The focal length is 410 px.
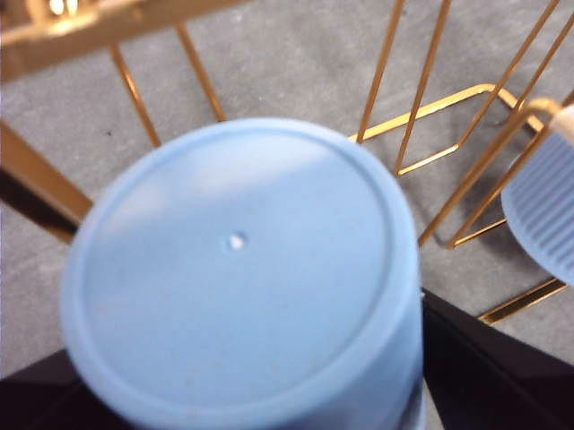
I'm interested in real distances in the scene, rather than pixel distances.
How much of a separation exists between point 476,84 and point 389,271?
25.2 centimetres

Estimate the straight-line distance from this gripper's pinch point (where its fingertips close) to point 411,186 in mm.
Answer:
139

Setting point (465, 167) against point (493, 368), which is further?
point (465, 167)

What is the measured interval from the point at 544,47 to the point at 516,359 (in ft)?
0.921

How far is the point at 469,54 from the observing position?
28.8 cm

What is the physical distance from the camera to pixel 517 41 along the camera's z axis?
0.957 ft

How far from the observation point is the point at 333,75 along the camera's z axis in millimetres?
285

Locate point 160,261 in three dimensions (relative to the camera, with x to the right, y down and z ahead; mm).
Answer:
(-24, 8, 75)

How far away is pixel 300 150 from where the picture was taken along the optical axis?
85 millimetres

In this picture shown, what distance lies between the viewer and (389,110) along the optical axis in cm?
26.9

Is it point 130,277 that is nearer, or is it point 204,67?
point 130,277

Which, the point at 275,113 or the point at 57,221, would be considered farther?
the point at 275,113

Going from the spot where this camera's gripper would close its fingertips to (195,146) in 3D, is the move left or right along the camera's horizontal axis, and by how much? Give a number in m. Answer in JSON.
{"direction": "left", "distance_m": 0.021}

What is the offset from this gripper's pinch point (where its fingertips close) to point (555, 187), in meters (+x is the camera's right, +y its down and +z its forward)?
(0.110, -0.039, 0.039)

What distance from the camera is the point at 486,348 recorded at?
95 mm

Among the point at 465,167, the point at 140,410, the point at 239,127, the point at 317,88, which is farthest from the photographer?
the point at 317,88

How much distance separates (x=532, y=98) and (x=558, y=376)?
0.243m

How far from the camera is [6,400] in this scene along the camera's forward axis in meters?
0.071

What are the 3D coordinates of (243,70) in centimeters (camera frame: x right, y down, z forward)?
(-3.6, -10.4, 29.2)

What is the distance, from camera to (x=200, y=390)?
6.2cm

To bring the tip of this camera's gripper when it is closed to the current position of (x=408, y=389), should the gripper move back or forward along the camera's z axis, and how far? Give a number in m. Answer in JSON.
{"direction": "back", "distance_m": 0.049}

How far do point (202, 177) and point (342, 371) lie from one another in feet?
0.151

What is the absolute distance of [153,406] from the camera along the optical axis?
6.2cm

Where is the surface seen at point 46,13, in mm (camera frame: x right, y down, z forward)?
(-40, -32, 65)

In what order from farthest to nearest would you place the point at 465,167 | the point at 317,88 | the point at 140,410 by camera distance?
the point at 317,88 → the point at 465,167 → the point at 140,410

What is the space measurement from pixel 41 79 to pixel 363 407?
329 millimetres

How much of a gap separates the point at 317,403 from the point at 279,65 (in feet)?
0.880
